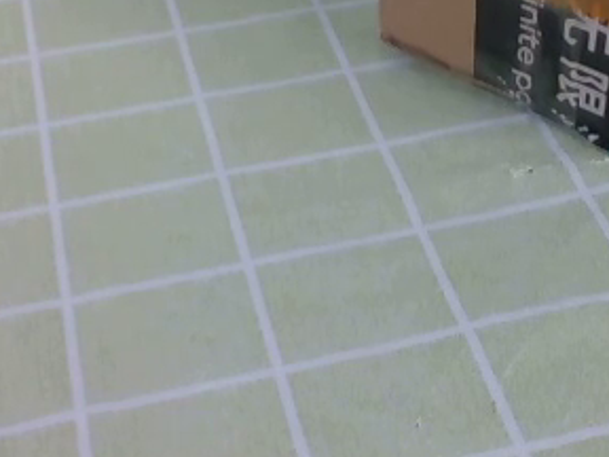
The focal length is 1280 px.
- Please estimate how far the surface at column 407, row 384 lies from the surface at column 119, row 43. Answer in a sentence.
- The Euclidean distance from the surface at column 407, row 384 to the surface at column 119, row 43 measures 7.0 inches.
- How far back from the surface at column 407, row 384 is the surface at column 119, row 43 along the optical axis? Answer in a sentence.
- Subtracting the depth of the surface at column 407, row 384 from that of the surface at column 119, row 43 gives 4.8 inches.
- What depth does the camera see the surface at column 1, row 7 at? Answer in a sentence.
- In this image, the depth of the surface at column 1, row 7 is roughly 17.7 inches.
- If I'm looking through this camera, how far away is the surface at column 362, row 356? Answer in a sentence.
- The surface at column 362, row 356 has a depth from the camera of 12.4 inches.
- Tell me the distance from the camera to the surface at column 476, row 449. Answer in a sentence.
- Measured from the camera, the surface at column 476, row 449 is 11.4 inches away.
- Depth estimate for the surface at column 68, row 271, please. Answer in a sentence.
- Measured from the camera, the surface at column 68, row 271 is 13.6 inches away.
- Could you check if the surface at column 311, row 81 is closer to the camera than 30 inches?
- Yes.
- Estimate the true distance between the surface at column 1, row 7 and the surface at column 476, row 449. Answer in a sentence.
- The 3D distance between the surface at column 1, row 7 and the surface at column 476, row 449 comes to 9.8 inches.
